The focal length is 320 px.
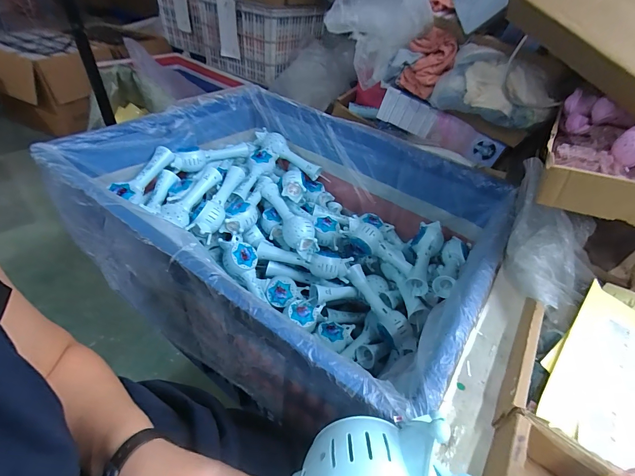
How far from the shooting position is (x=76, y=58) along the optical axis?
1749 mm

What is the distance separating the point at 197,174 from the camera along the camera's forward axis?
855mm

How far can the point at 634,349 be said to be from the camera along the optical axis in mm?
384

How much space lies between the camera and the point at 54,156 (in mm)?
623

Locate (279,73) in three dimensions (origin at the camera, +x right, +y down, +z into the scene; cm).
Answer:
(-21.4, -92.3, 180.4)

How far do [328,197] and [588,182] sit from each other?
651 mm

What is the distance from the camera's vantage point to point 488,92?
68.9 centimetres

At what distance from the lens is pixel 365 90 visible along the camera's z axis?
945mm

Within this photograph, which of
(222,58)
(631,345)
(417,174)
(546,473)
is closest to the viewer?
(546,473)

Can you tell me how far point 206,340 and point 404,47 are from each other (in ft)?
2.721

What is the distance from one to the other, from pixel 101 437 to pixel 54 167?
0.530 meters

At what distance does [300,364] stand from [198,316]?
0.840 ft

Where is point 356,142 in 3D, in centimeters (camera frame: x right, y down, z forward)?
(10.6, -26.0, 87.1)

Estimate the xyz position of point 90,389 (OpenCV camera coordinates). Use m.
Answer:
(-0.210, 0.140, 0.298)

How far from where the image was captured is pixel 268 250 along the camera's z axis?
2.595 ft

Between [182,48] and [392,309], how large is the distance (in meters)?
2.335

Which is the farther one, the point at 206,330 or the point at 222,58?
the point at 222,58

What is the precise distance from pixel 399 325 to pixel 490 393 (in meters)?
0.302

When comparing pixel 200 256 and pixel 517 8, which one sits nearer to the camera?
pixel 200 256

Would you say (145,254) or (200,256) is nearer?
(200,256)

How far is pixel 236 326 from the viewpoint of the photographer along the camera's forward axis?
456 millimetres

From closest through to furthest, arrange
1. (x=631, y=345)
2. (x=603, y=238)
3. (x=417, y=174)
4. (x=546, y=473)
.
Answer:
(x=546, y=473), (x=631, y=345), (x=603, y=238), (x=417, y=174)

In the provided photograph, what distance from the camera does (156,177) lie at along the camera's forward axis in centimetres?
80.2
